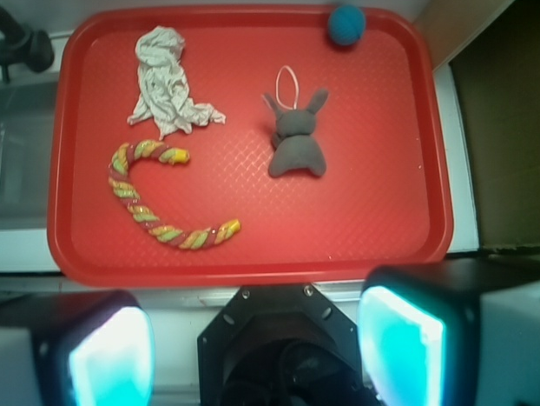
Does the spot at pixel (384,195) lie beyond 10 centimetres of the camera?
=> yes
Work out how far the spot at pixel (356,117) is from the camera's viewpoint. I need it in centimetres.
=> 31.8 centimetres
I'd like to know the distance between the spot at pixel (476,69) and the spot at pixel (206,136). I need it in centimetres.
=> 31.0 centimetres
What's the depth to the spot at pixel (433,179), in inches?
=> 12.1 inches
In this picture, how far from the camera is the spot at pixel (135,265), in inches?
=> 11.0 inches
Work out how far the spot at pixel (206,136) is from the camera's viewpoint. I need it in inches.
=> 11.9 inches
